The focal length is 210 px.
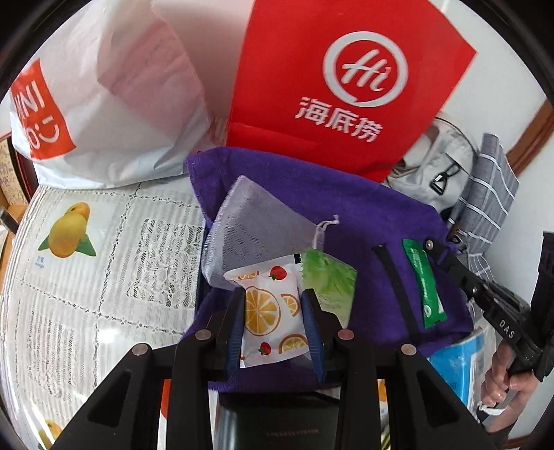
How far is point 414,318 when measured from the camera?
0.666 feet

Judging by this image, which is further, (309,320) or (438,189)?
(438,189)

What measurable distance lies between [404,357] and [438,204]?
0.33 m

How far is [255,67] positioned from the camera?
0.14 metres

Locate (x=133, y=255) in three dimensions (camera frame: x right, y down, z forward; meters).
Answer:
(-0.124, 0.014, 0.158)

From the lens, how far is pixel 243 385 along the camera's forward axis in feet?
0.36

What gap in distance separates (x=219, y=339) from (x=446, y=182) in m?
0.37

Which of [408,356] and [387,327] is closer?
[408,356]

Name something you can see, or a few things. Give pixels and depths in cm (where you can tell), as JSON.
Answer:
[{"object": "blue box", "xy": [460, 360]}, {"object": "purple towel", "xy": [364, 215], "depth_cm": 25.0}, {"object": "green sachet", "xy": [424, 283], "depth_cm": 22.7}, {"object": "grey mesh drawstring pouch", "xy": [252, 221]}, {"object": "red paper bag", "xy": [346, 80], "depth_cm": 14.7}, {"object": "pale green tissue pack", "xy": [329, 277], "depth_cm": 16.2}]

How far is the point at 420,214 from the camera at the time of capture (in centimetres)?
26.9

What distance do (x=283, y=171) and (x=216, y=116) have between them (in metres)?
0.10

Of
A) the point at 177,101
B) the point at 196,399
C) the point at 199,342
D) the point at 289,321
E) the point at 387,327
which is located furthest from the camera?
the point at 387,327

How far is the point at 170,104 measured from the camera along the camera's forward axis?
135mm

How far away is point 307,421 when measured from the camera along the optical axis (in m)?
0.08

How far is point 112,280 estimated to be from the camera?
0.467ft

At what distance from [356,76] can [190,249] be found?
0.729 feet

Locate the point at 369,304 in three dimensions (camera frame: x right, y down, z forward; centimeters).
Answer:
(9.9, 6.5, 19.6)

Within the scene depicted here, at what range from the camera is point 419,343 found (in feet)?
0.61
